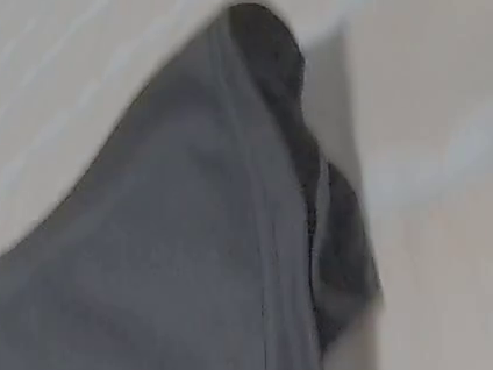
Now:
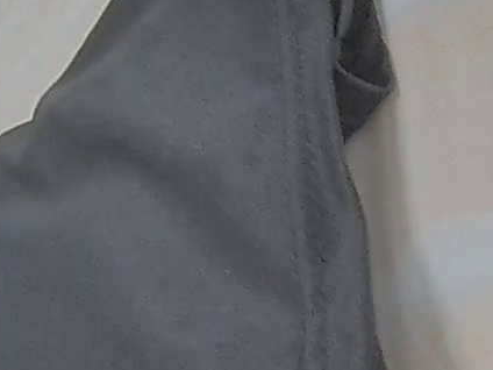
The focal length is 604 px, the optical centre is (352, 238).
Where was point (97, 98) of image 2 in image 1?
[80, 261]
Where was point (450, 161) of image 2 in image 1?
out of view
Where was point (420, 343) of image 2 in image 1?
out of view
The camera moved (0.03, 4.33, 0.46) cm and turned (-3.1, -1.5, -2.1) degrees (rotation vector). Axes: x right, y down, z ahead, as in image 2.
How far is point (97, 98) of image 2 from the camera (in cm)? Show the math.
Match in image 1: (80, 261)
Lens distortion: too large to triangulate
Depth ~ 21.3 cm
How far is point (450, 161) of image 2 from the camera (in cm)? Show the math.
Match in image 1: out of view, so can't triangulate
Depth ~ 12.9 cm
